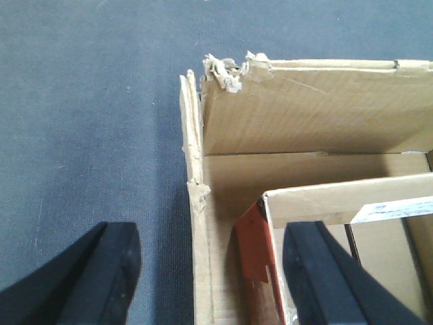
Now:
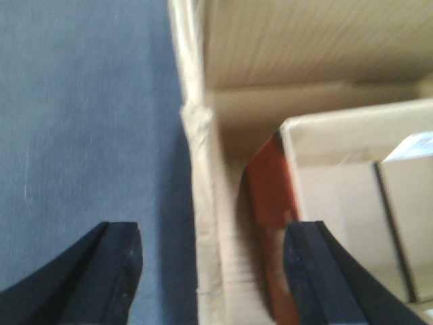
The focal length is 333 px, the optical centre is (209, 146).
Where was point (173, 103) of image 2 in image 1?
[173, 164]
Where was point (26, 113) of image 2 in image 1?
[43, 170]
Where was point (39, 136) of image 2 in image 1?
[53, 191]
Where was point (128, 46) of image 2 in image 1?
[137, 114]
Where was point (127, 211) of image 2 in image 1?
hidden
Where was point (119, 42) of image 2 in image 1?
[129, 110]
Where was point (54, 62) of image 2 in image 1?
[71, 126]
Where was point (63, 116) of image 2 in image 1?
[76, 173]
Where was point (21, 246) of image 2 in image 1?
hidden
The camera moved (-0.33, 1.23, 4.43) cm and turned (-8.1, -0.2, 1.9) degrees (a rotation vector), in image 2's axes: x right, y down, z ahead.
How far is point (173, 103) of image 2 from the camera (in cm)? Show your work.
Same point in image 1: (173, 164)
Lens distortion: small
With the camera's turn undone = (173, 164) rotated by (8.1, 0.2, -1.9) degrees = (174, 118)
Parallax in y = 118 − 103 = 15 px
Pixels from centre = 118 − 146 = -28 px
Depth = (focal length × move down − pixels from centre × move ahead) / parallax = (333 × 1.23 − (-28) × 4.43) / 15 = (409.59 − (-124.04)) / 15 = 533.63 / 15 = 35.6 cm
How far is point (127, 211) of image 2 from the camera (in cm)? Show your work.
Same point in image 1: hidden, so can't triangulate
Estimated depth ≈ 31.6 cm
